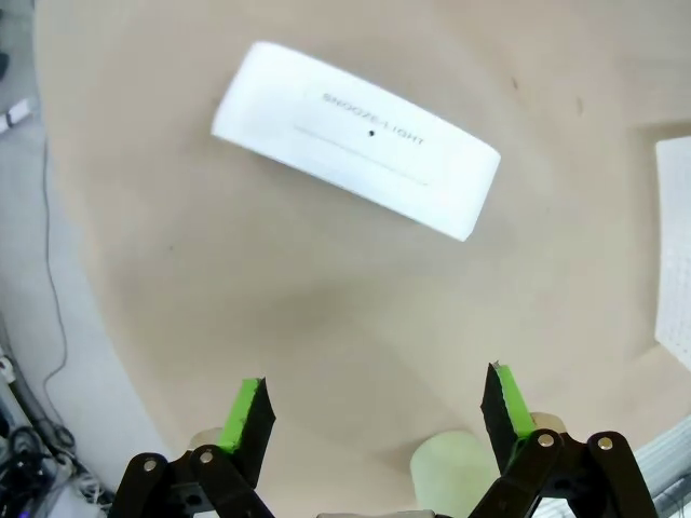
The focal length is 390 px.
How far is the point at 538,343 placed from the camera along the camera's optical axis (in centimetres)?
28.9

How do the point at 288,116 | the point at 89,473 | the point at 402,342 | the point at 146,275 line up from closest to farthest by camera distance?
the point at 288,116 < the point at 146,275 < the point at 402,342 < the point at 89,473

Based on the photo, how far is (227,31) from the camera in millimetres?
209

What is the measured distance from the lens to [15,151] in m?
0.921

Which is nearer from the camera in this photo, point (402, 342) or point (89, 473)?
point (402, 342)

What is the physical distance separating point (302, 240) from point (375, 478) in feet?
0.733

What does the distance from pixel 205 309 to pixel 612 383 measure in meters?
0.377

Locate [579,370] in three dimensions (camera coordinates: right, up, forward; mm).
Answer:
(211, -96, 303)

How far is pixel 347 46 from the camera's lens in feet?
0.718

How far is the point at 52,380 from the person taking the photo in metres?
1.172

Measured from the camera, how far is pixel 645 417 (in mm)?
340

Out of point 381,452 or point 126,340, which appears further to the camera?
point 381,452

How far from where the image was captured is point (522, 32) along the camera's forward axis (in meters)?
0.222

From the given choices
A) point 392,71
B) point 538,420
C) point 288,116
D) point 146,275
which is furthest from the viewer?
point 146,275

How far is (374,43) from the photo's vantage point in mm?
219

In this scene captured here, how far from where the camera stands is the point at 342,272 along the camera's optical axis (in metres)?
0.258

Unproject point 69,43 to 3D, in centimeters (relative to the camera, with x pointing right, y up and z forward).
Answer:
(-19.6, 15.7, 19.5)

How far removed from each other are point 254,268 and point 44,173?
1.176m

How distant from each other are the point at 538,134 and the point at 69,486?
1.984 meters

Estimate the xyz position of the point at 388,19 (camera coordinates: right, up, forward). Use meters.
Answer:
(0.027, 0.156, 0.215)

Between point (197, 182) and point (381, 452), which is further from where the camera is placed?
point (381, 452)

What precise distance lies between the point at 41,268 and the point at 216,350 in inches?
48.35

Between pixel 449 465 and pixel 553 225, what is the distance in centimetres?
19.8
